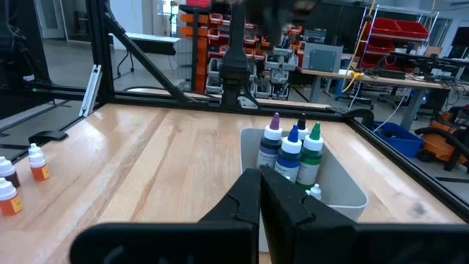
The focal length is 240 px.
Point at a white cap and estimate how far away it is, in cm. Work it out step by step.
Pixel: (9, 193)
Edges: (8, 181), (8, 199)
Size in pixels = 199 - 181 = 18 px
Physical size ≈ 2.2 cm
Distance = focal length · physical size / size in pixels = 240 · 2.2 / 18 = 29.3 cm
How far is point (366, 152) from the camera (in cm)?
55.9
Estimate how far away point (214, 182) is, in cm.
39.4
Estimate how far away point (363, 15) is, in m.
3.68
